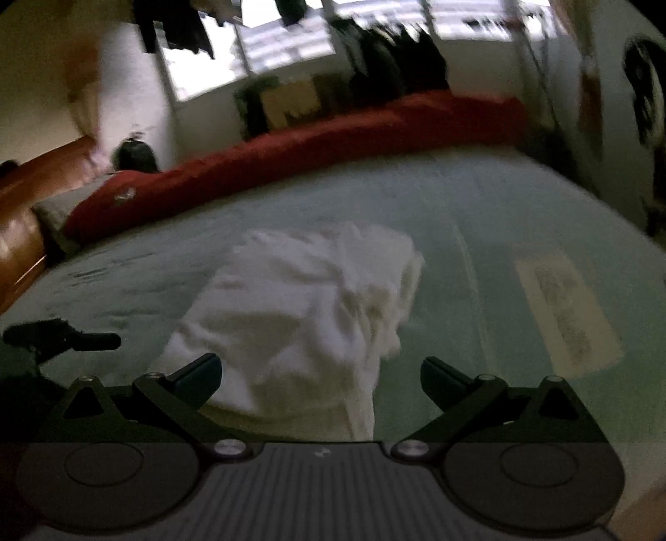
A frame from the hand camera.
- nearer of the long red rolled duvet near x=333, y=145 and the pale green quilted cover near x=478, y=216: The pale green quilted cover.
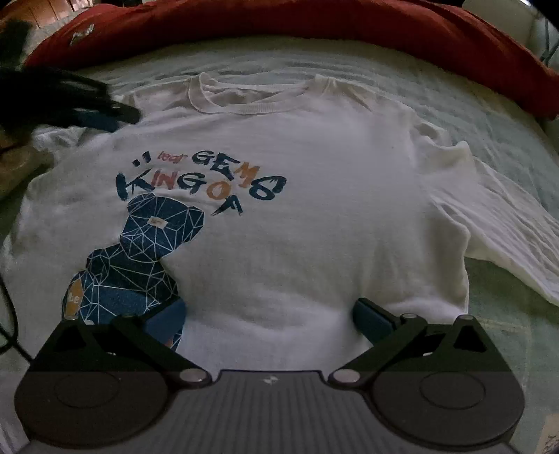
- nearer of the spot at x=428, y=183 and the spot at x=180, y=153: The spot at x=428, y=183.
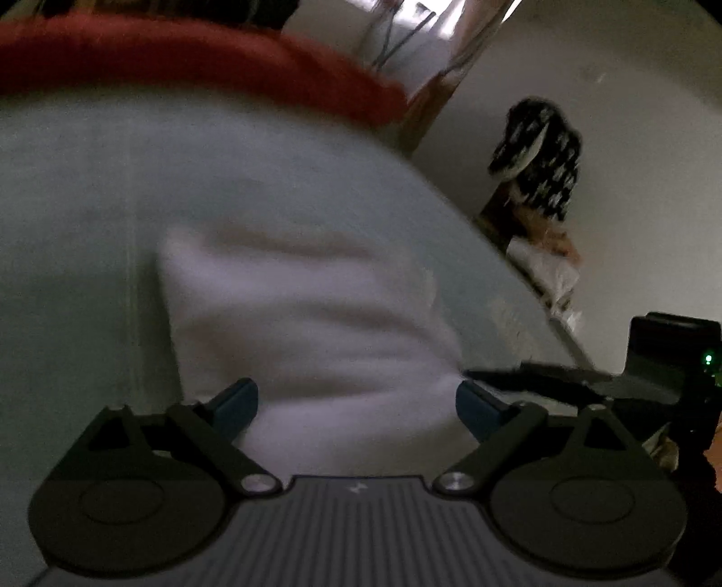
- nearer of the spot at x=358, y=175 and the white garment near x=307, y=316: The white garment near x=307, y=316.
